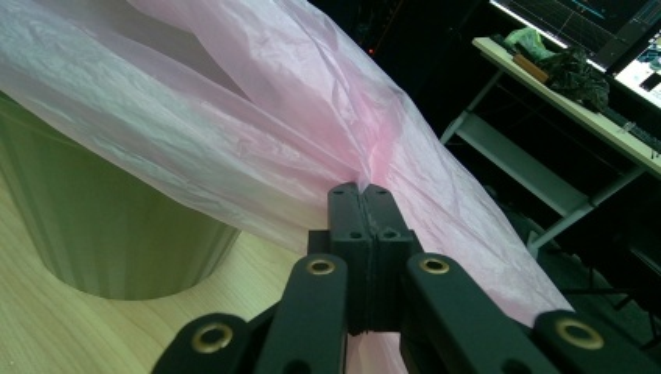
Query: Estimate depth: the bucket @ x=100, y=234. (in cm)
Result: ~19.8 centimetres.
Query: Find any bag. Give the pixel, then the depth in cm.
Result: x=234, y=133, 12.0 centimetres
